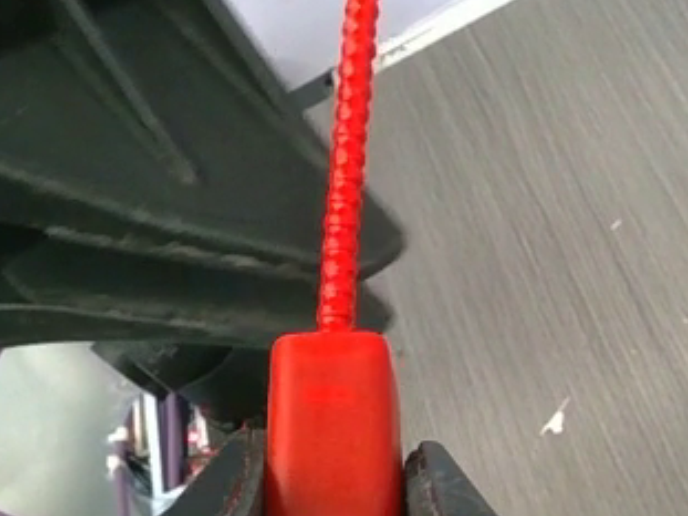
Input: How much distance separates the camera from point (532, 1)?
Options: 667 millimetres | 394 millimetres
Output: 667 millimetres
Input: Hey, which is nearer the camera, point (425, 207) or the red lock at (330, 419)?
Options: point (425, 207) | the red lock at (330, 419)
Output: the red lock at (330, 419)
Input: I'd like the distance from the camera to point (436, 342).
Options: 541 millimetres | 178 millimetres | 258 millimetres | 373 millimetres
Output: 541 millimetres
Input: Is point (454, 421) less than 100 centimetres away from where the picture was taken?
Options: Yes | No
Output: Yes
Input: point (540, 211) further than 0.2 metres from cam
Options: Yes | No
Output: Yes
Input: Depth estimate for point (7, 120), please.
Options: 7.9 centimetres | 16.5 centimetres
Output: 16.5 centimetres
